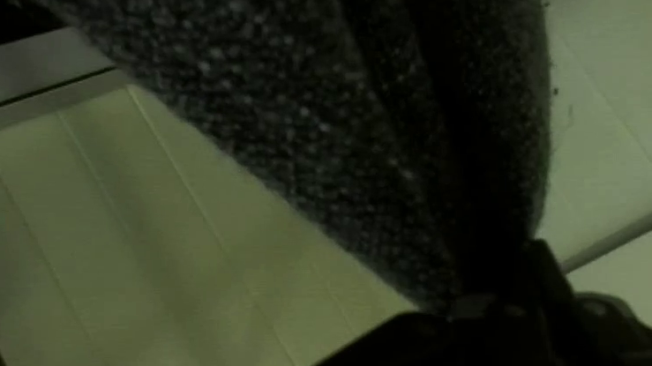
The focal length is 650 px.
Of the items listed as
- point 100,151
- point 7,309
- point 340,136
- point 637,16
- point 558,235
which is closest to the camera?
point 340,136

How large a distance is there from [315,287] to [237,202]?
13.4cm

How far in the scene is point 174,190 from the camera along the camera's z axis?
755 millimetres

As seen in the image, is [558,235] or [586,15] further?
[558,235]

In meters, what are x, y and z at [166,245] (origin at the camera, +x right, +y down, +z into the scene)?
(-0.170, 0.068, 0.725)

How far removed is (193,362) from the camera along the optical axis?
68.3 cm

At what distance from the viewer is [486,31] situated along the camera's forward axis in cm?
13.2

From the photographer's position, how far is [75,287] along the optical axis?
2.220 ft

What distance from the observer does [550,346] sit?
0.105 metres

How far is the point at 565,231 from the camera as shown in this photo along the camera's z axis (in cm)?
51.9

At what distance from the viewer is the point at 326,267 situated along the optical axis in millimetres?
776

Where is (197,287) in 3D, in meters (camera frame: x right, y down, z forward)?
(-0.137, 0.113, 0.717)

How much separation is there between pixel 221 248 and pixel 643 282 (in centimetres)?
45.1

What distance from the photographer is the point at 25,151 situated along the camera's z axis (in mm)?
718

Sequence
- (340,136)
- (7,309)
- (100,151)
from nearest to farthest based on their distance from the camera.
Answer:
(340,136) < (7,309) < (100,151)

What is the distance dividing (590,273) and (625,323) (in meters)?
0.425

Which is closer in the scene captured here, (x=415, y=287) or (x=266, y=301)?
(x=415, y=287)

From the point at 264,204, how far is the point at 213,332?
0.534 feet

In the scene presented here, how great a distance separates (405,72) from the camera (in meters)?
0.131

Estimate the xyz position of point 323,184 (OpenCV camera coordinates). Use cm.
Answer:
(0.0, 0.0, 12.9)

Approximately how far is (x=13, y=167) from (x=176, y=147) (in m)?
0.163

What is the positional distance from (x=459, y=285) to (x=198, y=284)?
60.4 cm

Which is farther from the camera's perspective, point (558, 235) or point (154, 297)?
point (154, 297)
